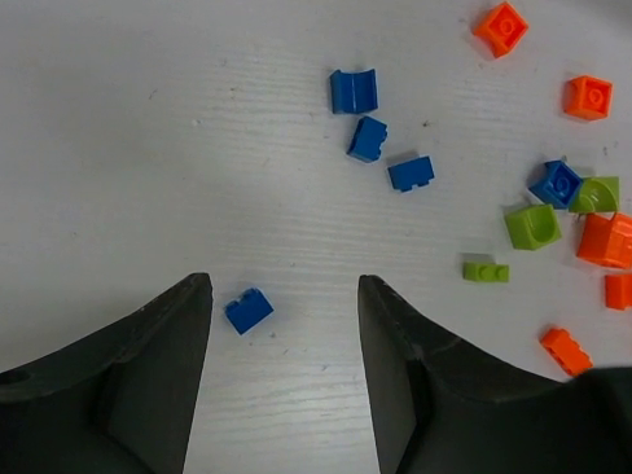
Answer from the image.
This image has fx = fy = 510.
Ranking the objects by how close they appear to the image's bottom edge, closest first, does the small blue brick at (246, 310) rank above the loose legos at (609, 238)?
yes
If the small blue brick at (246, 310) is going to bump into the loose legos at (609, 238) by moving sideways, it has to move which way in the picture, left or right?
right
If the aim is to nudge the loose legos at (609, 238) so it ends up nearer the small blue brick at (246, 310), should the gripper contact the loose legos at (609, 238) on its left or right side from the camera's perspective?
right
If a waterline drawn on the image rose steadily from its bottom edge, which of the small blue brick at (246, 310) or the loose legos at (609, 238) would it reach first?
the small blue brick
